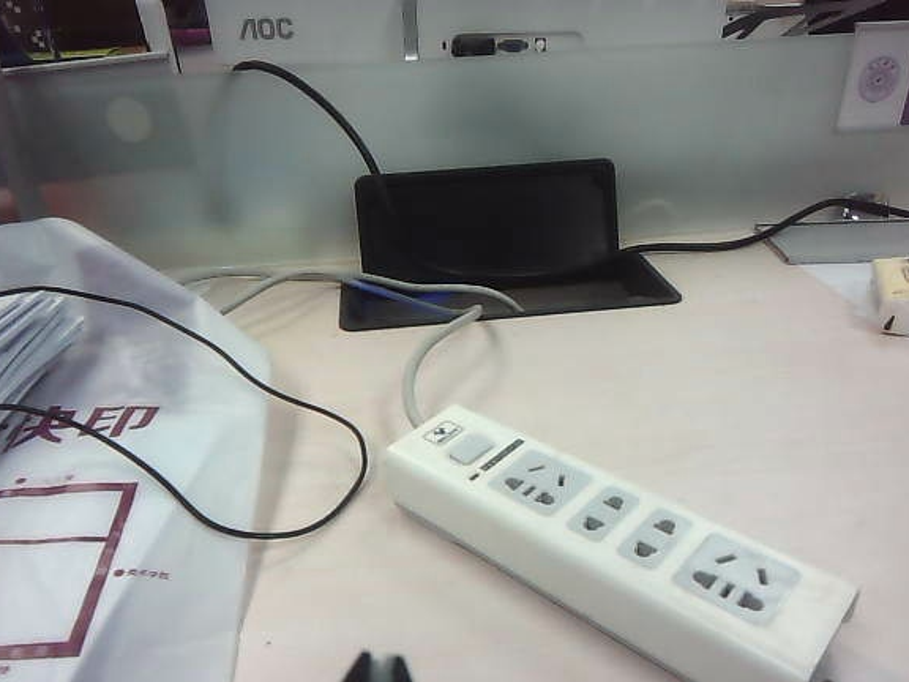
Ignore everything else; how wide is the power strip? Round it. Don't use digits. Six centimetres.
What's your best estimate of how long the power strip is? Round it. Don't use digits. Nineteen centimetres.
Say how far the white bag at [92, 599] is from the power strip at [726, 611]. Round it. Don't use digits. Twenty-four centimetres.
In terms of distance to the camera, which is greater: the button at [474, 445] or the white bag at [92, 599]? The button.
Let me know the depth of the power strip. Round it. Don't use digits. Twenty-five centimetres.
